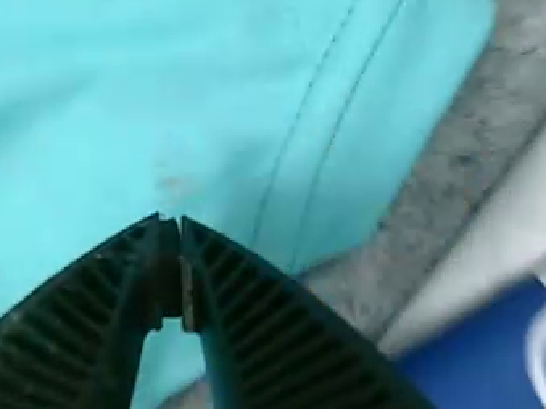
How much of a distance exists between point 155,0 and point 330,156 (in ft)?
0.152

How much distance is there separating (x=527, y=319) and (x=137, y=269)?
0.069m

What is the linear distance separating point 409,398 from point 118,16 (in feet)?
0.287

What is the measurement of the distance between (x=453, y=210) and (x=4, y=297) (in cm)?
10.4

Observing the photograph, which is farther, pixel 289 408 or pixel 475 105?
pixel 475 105

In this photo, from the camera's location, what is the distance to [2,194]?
15.4 centimetres

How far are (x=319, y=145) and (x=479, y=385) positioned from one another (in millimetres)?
52

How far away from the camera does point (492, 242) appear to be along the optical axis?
160 millimetres

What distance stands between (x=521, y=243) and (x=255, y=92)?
2.44 inches

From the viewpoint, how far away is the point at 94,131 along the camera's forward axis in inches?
5.82

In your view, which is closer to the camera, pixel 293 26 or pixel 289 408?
pixel 289 408

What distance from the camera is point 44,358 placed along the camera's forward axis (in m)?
0.097

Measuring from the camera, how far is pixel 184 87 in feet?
0.471

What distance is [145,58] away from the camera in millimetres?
141

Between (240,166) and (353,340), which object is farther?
(240,166)

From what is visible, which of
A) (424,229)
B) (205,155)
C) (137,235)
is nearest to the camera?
(137,235)

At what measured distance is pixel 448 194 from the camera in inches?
6.65

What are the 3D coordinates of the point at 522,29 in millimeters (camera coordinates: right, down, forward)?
(51, -36, 152)

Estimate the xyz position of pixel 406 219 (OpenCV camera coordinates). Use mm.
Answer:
(31, 3, 172)

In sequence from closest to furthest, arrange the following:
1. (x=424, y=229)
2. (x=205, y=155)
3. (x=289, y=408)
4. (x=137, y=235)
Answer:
(x=289, y=408)
(x=137, y=235)
(x=205, y=155)
(x=424, y=229)

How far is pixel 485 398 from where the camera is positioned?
138mm

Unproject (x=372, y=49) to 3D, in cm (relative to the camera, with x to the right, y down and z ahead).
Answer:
(1.9, -2.9, 13.8)

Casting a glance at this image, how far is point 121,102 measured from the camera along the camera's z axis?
0.476 feet
